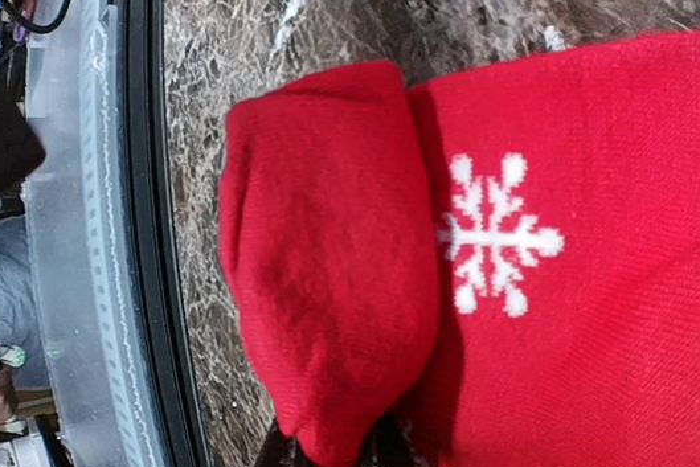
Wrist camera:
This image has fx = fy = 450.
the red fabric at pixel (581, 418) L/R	right
